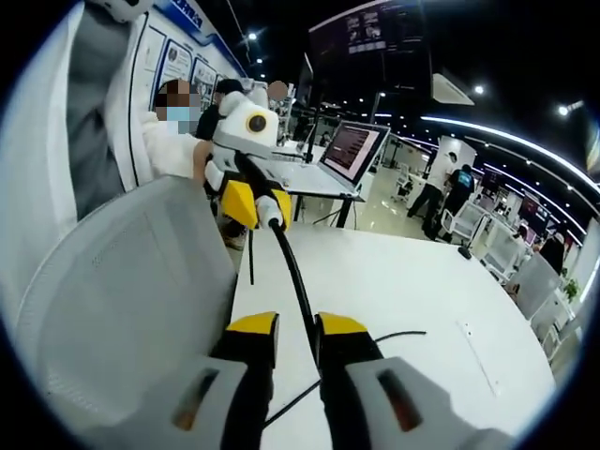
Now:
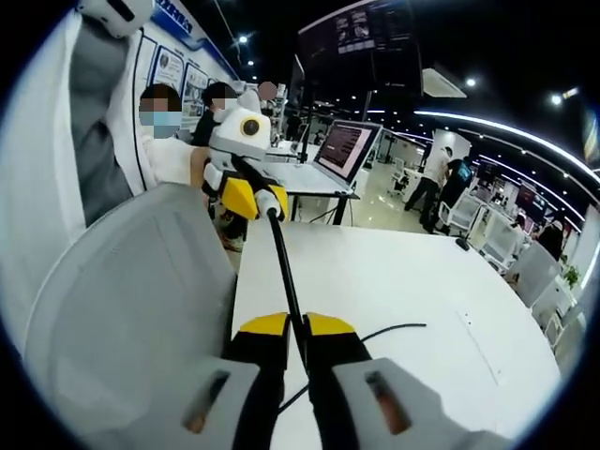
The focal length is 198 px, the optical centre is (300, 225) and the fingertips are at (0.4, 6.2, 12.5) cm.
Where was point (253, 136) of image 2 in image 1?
[259, 133]
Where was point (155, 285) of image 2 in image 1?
[151, 281]
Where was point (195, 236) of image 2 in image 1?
[196, 232]
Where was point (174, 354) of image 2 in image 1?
[168, 353]
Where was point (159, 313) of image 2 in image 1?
[154, 310]
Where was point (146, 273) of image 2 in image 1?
[142, 267]
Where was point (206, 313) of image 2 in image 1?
[205, 312]
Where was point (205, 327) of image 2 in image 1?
[203, 327]
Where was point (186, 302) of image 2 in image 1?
[182, 300]
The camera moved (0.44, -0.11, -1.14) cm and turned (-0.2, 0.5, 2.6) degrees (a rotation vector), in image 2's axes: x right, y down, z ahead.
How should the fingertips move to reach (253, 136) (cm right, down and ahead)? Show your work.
Match in image 1: (259, 133)
Lens distortion: small
Without the rotation = (259, 133) rotated by (0.2, -0.5, -2.6) degrees = (253, 134)
Parallax in y = 134 - 136 = -2 px, too small to triangulate
Depth by eye: about 22.1 cm
Right of the camera: about -5.8 cm
Down from the camera: about -11.0 cm
Offset = (right, down, depth) - fingertips = (-5.8, -11.0, 22.1) - (0.4, 6.2, 12.5) = (-6.2, -17.2, 9.6) cm
Would the fingertips close on that exact spot? no
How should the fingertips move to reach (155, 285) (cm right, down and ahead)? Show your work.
Match in image 1: (151, 281)
Lens distortion: too large to triangulate
Depth by eye: about 20.0 cm
Right of the camera: about -19.2 cm
Down from the camera: about 7.9 cm
Offset = (right, down, depth) - fingertips = (-19.2, 7.9, 20.0) - (0.4, 6.2, 12.5) = (-19.6, 1.7, 7.5) cm
Would the fingertips close on that exact spot? no
